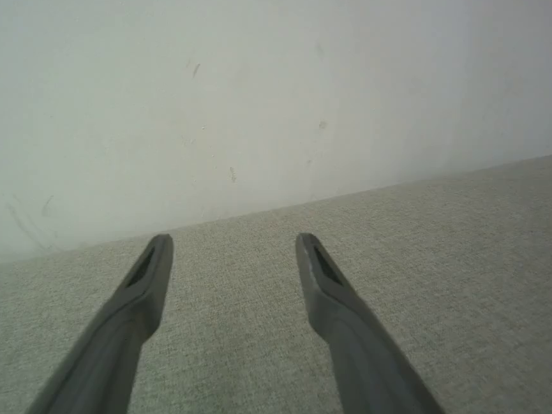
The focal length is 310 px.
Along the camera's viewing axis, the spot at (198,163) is 15.4 inches out.
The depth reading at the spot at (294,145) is 16.9 inches.
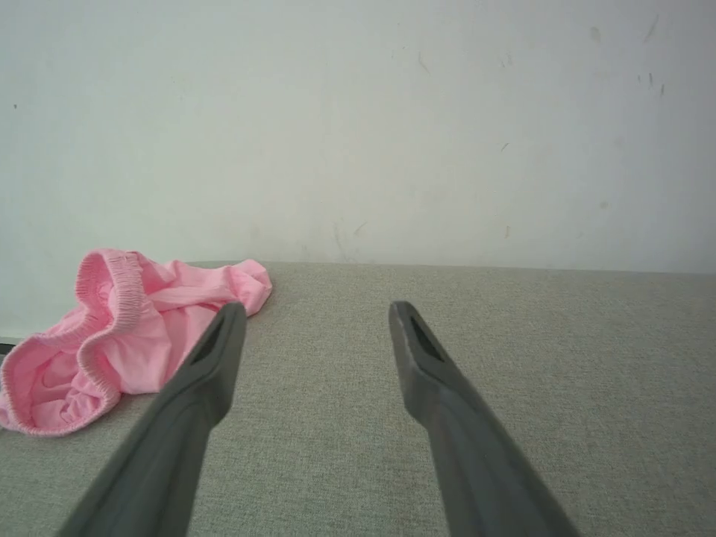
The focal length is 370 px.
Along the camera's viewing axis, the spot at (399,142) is 20.9 inches out.
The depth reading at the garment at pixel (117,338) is 10.8 inches.
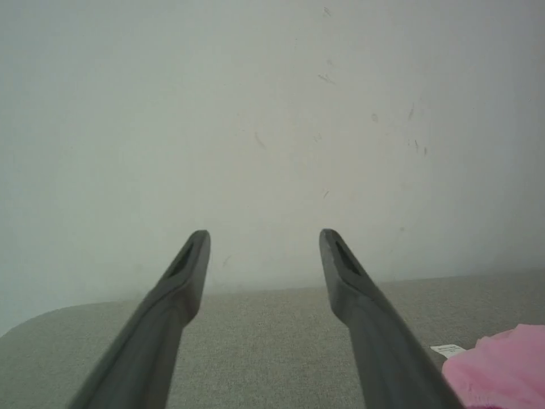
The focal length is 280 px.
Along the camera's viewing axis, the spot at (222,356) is 12.4 inches out.
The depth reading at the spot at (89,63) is 17.0 inches.
